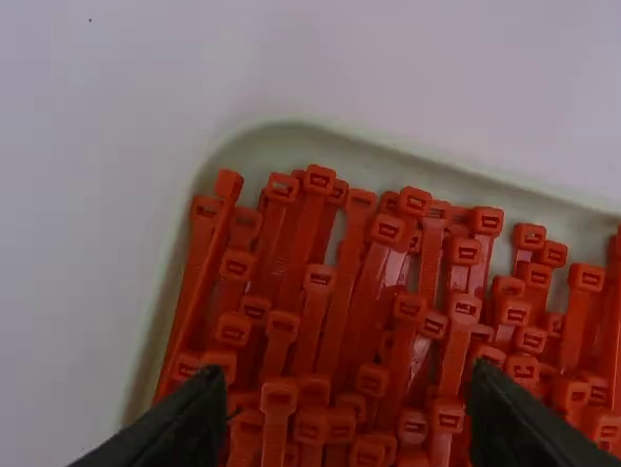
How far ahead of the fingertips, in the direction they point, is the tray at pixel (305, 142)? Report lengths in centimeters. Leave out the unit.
5.8
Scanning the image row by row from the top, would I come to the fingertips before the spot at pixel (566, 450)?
yes
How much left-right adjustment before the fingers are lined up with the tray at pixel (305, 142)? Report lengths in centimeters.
left: 1.3
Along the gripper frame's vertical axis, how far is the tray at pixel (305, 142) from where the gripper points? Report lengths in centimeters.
up: 4.2
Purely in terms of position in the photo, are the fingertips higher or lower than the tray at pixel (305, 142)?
lower
